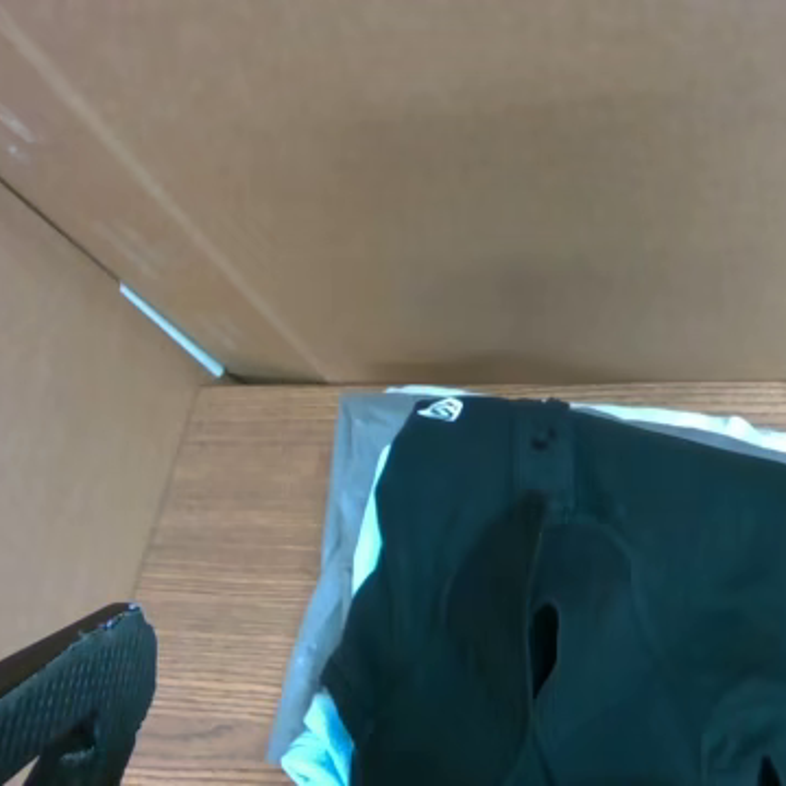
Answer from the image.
Prompt: How far does the hand have to reach forward to get level with the white tag in centimetres?
Response: 27.1 cm forward.

Prompt: If the gripper were to line up with the white tag, would it shift left or right?
Response: left

